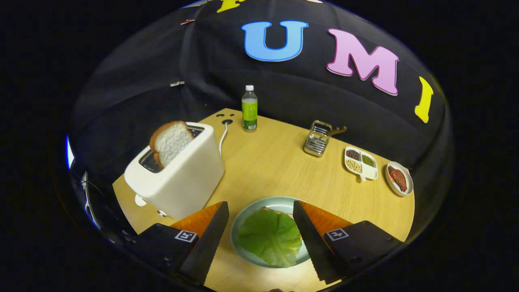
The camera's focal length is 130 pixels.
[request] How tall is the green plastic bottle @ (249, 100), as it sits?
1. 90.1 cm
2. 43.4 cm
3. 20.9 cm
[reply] 3. 20.9 cm
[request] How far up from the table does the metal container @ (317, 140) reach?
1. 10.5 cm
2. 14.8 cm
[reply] 1. 10.5 cm
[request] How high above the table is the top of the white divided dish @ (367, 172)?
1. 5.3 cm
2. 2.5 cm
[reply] 2. 2.5 cm
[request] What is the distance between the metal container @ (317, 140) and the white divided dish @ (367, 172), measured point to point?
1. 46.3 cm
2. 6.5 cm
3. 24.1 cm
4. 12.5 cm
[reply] 3. 24.1 cm
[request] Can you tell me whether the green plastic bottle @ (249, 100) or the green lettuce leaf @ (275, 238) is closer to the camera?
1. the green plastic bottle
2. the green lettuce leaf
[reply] 2. the green lettuce leaf
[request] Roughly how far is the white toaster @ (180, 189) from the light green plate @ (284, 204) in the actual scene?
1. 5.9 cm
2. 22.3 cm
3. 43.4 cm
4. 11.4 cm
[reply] 2. 22.3 cm
